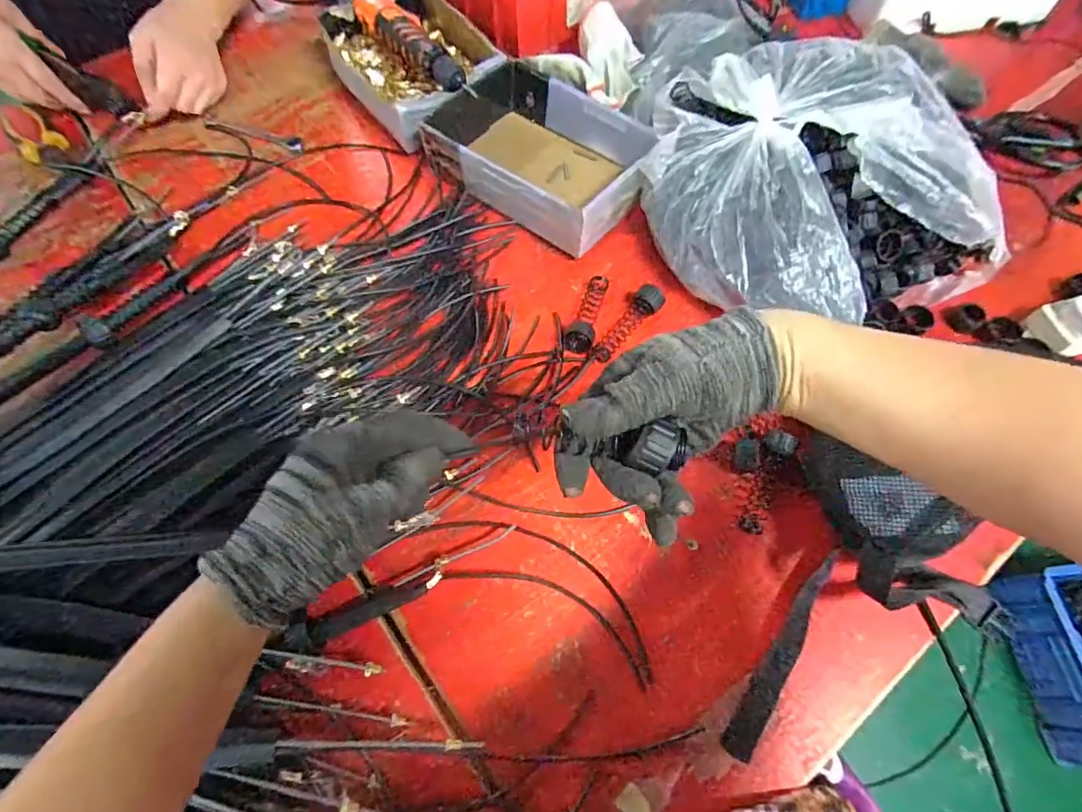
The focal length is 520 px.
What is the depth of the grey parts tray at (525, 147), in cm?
64.6
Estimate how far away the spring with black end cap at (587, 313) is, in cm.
56.8
